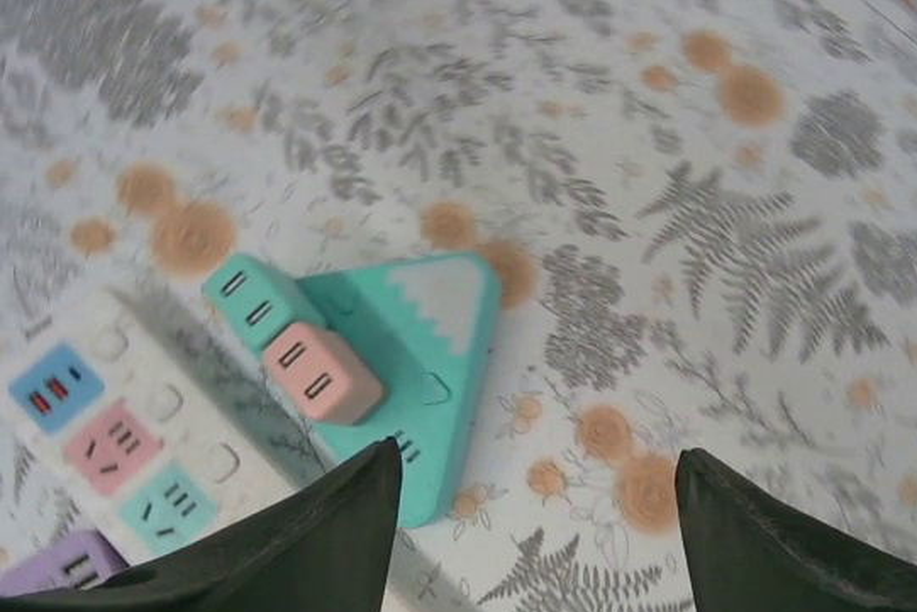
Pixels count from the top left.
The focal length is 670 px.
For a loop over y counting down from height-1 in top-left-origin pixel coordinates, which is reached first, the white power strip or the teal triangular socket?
the white power strip
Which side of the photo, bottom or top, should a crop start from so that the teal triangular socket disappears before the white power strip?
top
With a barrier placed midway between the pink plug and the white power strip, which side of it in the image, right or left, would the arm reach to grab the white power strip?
left
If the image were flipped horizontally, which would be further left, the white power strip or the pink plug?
the pink plug
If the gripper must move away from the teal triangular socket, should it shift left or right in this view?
right
